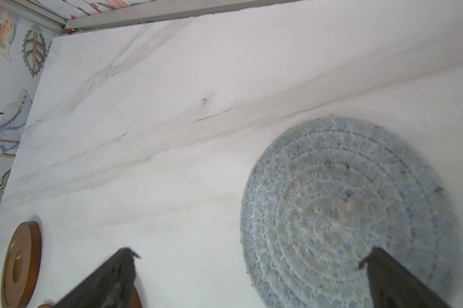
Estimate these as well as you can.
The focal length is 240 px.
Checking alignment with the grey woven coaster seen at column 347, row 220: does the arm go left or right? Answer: right
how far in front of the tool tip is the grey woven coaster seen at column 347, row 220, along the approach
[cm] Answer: approx. 2.6 centimeters
